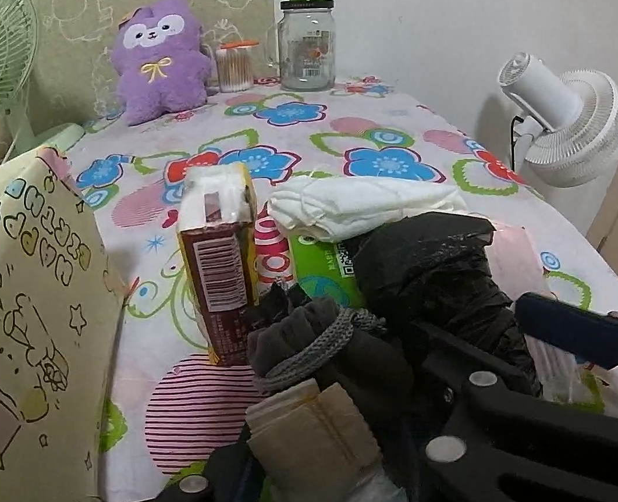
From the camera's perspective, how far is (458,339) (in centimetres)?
10.0

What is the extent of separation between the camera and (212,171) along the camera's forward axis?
0.130m

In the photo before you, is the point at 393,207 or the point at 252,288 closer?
the point at 252,288

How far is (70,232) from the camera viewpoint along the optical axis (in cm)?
12.9

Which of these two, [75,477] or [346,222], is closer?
[75,477]

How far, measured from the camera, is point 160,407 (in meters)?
0.132

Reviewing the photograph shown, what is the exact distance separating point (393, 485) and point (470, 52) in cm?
77.6

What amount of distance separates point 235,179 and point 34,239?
3.03 inches

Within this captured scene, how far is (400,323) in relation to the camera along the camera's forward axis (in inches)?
4.67

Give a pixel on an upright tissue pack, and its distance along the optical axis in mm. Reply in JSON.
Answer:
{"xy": [216, 267], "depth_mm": 111}

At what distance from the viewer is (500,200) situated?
9.79 inches

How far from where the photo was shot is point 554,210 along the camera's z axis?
0.244 m

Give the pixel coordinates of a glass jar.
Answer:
(306, 46)

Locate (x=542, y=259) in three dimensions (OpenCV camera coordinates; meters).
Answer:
(0.148, -0.001, 0.195)

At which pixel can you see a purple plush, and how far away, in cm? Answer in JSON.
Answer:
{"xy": [158, 57], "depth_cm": 40.8}

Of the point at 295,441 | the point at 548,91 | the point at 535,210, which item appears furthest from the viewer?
the point at 548,91

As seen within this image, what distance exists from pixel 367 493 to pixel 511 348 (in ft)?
0.235

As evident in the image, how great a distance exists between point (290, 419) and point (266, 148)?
10.76 inches

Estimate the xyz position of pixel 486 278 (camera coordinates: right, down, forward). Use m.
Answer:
(0.066, 0.008, 0.123)

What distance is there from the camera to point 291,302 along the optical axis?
117 mm
